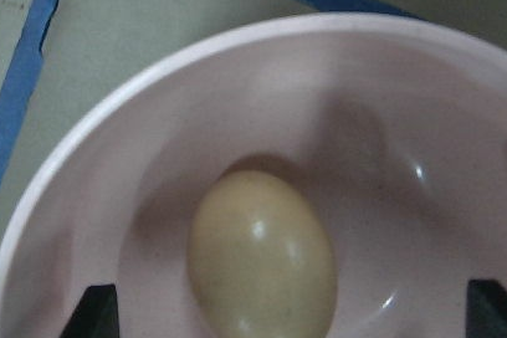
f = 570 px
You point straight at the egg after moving 8 mm left and 14 mm up.
